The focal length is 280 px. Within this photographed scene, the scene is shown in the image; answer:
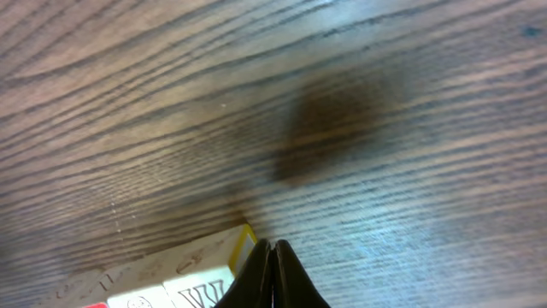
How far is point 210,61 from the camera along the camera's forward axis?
109mm

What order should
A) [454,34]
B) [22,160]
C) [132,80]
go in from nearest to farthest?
1. [454,34]
2. [132,80]
3. [22,160]

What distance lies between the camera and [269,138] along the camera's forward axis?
0.114 metres

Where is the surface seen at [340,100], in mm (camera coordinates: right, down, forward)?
(26, -20, 105)

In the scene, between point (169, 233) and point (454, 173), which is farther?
point (169, 233)

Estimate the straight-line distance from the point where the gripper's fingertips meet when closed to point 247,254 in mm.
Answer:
24

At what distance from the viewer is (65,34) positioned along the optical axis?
0.117 metres

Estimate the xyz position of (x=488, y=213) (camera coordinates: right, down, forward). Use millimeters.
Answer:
(85, 24, 107)

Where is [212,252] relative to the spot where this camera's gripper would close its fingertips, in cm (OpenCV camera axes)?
(-2.4, 0.6, 1.9)

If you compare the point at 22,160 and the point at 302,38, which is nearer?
the point at 302,38

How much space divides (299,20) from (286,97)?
0.028 meters

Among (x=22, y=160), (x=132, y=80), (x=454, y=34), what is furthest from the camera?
(x=22, y=160)

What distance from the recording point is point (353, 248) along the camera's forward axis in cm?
12.1

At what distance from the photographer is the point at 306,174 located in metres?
0.116

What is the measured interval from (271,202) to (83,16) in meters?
0.110

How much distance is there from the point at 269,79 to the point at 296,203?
53 millimetres

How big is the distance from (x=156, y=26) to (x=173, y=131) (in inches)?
1.66

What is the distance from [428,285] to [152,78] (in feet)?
0.486

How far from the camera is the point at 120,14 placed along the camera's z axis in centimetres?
11.0

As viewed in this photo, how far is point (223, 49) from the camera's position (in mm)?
107

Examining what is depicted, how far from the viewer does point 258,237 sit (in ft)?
0.421

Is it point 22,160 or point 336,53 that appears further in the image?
point 22,160

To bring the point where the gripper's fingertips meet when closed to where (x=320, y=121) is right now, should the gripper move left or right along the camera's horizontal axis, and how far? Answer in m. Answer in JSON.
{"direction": "right", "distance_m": 0.020}

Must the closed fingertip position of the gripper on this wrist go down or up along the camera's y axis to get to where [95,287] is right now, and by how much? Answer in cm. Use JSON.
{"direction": "down", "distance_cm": 3.0}

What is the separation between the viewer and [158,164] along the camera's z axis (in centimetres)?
12.6

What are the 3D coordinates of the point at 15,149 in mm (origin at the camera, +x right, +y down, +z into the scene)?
(-129, -2, 139)

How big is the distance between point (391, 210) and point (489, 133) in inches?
1.77
